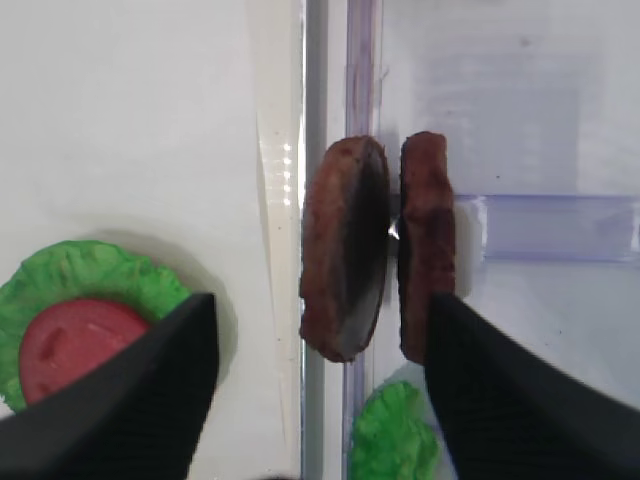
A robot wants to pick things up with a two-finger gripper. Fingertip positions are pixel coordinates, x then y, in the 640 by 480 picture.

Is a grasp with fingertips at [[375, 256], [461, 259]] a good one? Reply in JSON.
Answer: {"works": true}

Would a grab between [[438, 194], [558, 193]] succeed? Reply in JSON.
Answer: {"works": false, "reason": "finger_hits_object"}

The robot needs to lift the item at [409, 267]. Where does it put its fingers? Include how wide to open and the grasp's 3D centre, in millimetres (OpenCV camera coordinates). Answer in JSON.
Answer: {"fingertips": [[366, 243], [470, 250]], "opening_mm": 39, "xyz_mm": [36, 8, 185]}

